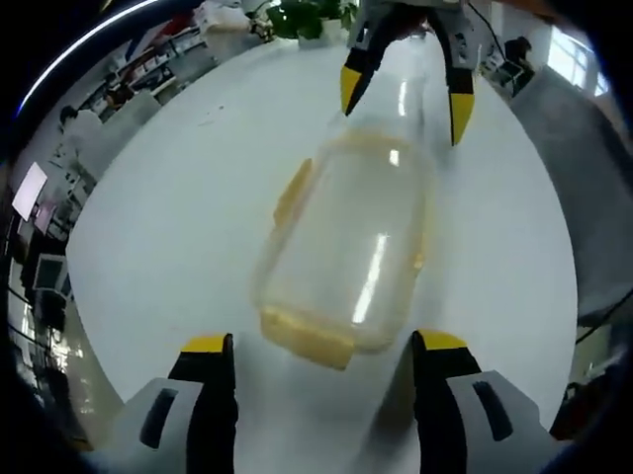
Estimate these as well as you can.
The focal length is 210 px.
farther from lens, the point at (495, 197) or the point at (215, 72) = the point at (215, 72)
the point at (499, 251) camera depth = 13.3 cm
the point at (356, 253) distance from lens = 15.3 cm
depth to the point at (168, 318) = 14.8 cm
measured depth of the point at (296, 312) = 13.8 cm
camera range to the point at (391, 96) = 26.1 cm
